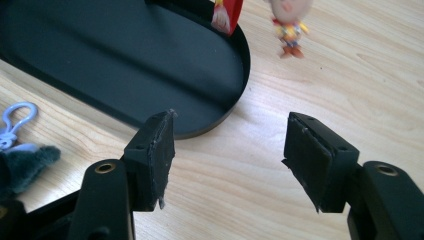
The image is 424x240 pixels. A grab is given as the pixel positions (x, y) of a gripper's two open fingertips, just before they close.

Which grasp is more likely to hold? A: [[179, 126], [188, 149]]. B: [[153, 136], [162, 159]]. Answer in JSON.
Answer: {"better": "A", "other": "misses"}

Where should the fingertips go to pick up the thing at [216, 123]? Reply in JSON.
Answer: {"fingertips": [[200, 118], [212, 141]]}

